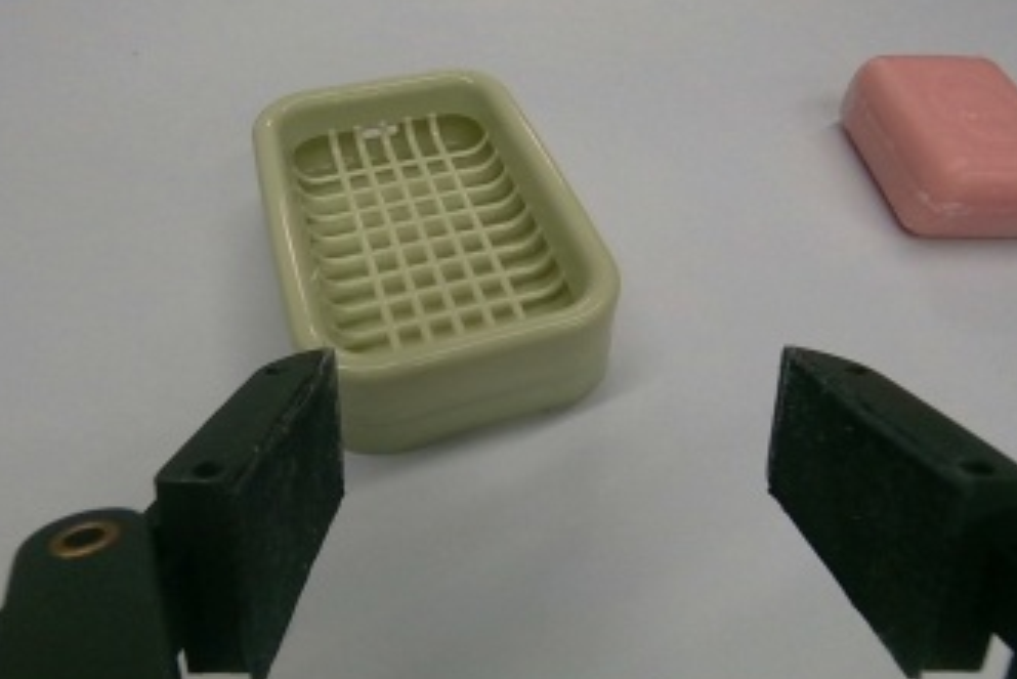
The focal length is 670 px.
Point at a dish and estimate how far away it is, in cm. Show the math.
Pixel: (431, 244)
Opposite edges: (282, 291), (578, 207)
Span in the image = √((578 - 282)² + (291 - 207)²) = 308 px
Real span ≈ 8.3 cm
Depth = focal length × real span / span in the image = 670 × 8.3 / 308 = 18.1 cm
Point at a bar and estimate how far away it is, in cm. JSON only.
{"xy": [963, 142], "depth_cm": 21.7}
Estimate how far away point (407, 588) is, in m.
0.151
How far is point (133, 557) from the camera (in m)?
0.063
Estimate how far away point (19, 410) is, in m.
0.178
